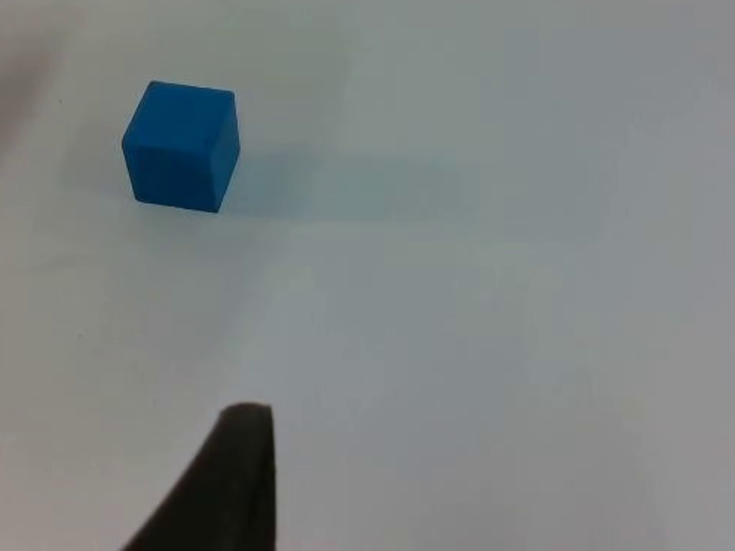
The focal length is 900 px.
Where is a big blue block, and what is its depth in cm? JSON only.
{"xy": [180, 141], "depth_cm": 47.6}
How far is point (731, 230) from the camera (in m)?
0.491
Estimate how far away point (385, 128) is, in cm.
54.8
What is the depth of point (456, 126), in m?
0.548
